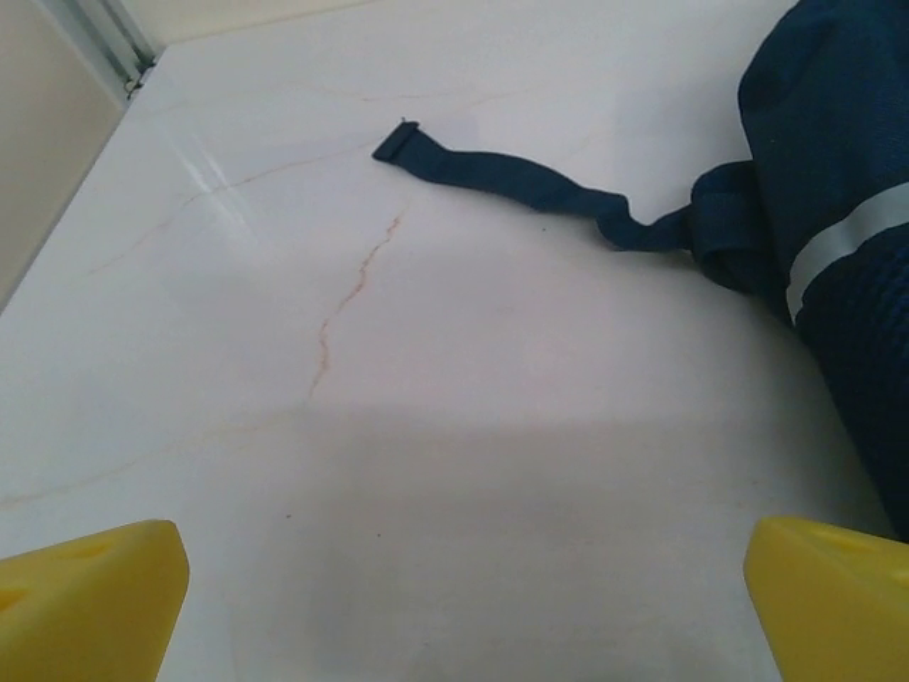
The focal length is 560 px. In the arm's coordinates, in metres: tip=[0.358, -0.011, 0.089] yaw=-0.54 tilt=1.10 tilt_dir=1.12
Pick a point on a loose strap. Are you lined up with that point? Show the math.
Loose strap: pixel (497, 178)
Spot straight below the gripper: (514, 627)
Error right in the picture ≈ 0.006 m (as if seen from straight overhead; perspective puts the point's pixel left of the landing spot)
Error up in the picture ≈ 0.179 m
Picture right, in the arm's axes = (cos(yaw), sin(yaw)) = (cos(-0.54), sin(-0.54)) = (0.858, -0.514)
Picture up, in the arm's axes = (-sin(yaw), cos(yaw)) = (0.514, 0.858)
Move = error right × picture right + error up × picture up = 0.006 × (0.858, -0.514) + 0.179 × (0.514, 0.858) = (0.097, 0.150) m
Target = tip + move = (0.358, -0.011) + (0.097, 0.150) = (0.455, 0.139) m
Length of the move = √(0.097² + 0.150²) = 0.179 m
Lined up (within 0.02 m)? 0.179 ≥ 0.02, so no
